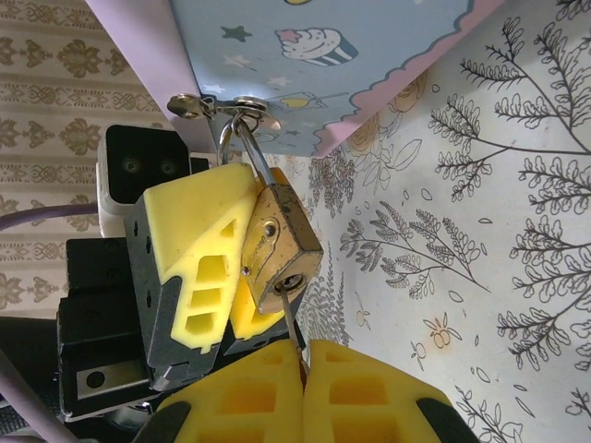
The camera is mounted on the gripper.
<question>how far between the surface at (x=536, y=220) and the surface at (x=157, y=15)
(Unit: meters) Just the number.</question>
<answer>0.099</answer>
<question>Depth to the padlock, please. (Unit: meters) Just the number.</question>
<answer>0.096</answer>
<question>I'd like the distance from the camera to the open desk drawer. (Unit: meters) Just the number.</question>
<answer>not visible</answer>
